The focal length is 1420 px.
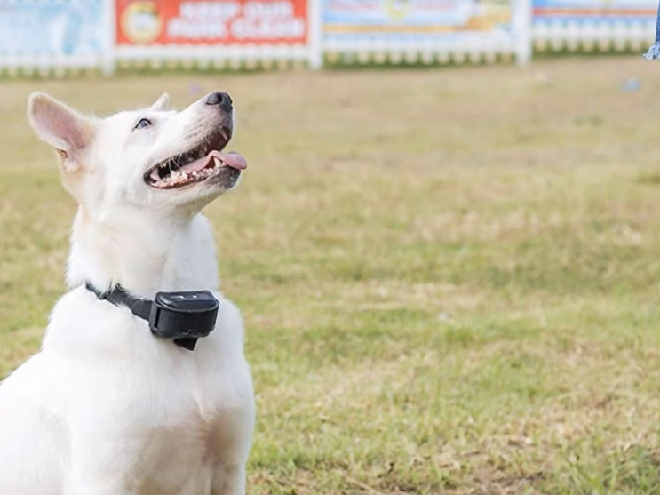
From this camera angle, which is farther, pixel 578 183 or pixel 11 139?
pixel 11 139

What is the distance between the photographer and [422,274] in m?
7.49

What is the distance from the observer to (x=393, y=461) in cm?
462

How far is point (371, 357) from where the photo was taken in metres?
6.00

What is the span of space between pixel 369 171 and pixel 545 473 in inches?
251

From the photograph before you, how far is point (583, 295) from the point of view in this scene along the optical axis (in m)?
7.05

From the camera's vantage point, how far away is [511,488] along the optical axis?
4.49 metres

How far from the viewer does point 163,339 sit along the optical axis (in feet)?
10.8

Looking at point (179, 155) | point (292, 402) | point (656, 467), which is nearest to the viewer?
point (179, 155)

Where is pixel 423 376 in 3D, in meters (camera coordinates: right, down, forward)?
(0.37, 0.51, 5.67)

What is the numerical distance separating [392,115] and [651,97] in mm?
2865

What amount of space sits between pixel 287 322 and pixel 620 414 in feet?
6.22

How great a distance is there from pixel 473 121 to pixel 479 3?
5.72 metres

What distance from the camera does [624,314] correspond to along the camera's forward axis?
6634 mm

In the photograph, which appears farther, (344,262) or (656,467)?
(344,262)

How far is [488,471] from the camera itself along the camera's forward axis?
4.61m

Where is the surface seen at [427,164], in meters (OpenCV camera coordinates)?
(0.77, -0.65, 11.24)

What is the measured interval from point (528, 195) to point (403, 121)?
16.2 feet

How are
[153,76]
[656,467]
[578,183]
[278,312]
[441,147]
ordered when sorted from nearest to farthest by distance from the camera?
[656,467] < [278,312] < [578,183] < [441,147] < [153,76]

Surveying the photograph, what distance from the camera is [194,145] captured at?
133 inches

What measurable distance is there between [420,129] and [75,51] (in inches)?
293

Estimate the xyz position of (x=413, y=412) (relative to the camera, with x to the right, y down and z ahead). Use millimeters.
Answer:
(304, 602, 5168)

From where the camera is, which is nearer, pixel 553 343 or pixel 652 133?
pixel 553 343
